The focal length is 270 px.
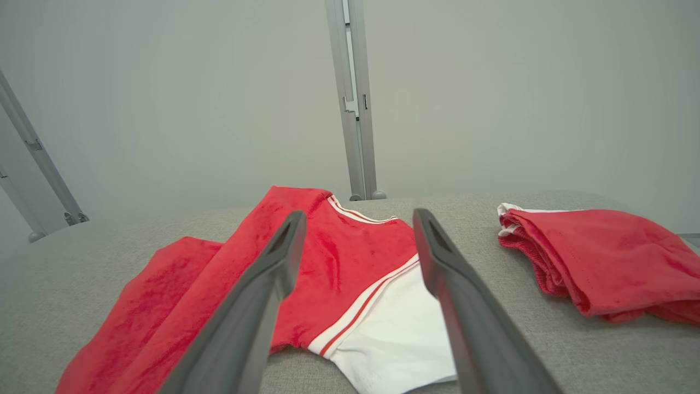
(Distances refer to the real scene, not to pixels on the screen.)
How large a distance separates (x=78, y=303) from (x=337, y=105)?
58.3cm

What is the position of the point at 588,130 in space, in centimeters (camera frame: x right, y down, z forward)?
(56.8, -15.5, 62.0)

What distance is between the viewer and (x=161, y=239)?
407mm

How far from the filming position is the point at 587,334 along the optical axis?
20.3 centimetres

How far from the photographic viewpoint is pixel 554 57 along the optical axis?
56.4 cm

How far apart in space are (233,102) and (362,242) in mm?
571

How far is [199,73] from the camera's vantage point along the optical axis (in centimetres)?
66.7

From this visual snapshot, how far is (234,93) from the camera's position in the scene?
0.681 m

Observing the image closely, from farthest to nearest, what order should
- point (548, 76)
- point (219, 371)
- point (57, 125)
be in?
point (57, 125) > point (548, 76) > point (219, 371)

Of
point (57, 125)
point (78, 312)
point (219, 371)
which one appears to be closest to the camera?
point (219, 371)

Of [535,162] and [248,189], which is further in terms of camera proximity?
[248,189]

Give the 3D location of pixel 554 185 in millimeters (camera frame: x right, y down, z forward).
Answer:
(535, -26, 690)

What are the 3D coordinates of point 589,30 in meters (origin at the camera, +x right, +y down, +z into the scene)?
(0.502, -0.344, 0.532)

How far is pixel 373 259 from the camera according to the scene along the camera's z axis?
0.951 feet

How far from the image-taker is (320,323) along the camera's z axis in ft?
0.742

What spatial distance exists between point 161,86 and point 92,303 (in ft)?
1.981

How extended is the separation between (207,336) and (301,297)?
0.680ft

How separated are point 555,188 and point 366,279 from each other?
0.686 metres

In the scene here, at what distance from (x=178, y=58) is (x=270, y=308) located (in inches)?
31.47

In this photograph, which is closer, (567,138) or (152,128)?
(567,138)

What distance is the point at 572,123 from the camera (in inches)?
24.35

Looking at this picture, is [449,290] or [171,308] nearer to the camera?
[449,290]

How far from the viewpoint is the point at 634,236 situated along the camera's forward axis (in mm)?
250
